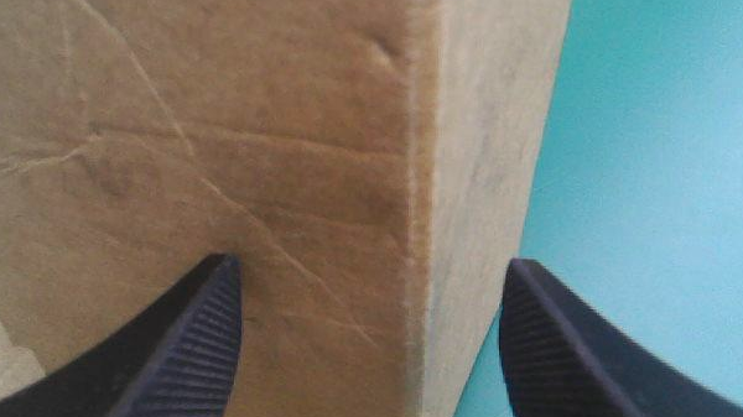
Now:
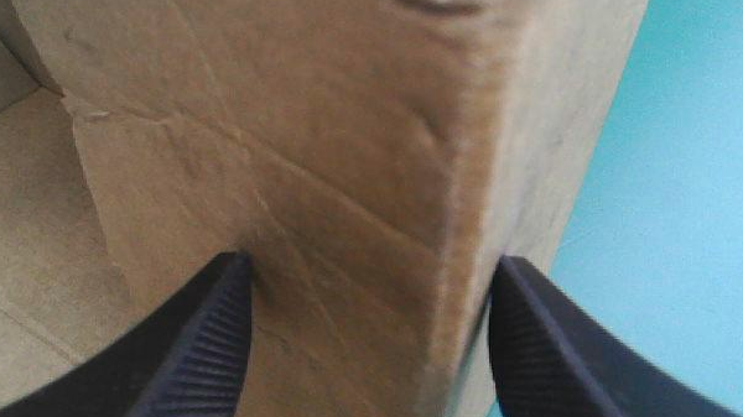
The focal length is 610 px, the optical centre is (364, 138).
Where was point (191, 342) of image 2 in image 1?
on the gripper
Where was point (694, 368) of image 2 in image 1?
[651, 298]
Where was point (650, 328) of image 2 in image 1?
[612, 266]
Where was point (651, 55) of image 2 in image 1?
[618, 28]
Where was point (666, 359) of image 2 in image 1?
[627, 292]
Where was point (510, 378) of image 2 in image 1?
on the gripper
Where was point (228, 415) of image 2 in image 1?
on the gripper
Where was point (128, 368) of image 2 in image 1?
on the gripper
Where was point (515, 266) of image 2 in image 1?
on the gripper
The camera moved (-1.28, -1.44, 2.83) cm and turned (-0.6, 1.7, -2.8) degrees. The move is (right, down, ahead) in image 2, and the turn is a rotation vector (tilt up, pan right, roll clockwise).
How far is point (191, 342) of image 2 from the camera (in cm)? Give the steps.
Same point in image 1: it moves with the camera, so can't triangulate
Estimated depth ~ 8.6 cm
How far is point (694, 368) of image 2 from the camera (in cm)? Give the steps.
Same point in image 1: (651, 298)
Lens distortion: small
Corrected for the turn = (651, 298) rotated by (0.6, -1.7, 2.8) degrees = (621, 302)
Disparity in x = 621 - 694 = -73 px
Pixels from centre = 621 - 364 = 257 px
Depth = (focal length * move right - pixels from centre * move ahead) / disparity = (610 * (-1.28) - 257 * 2.83) / (-73) = (-780.8 - 727.31) / (-73) = -1508.11 / (-73) = 20.7 cm
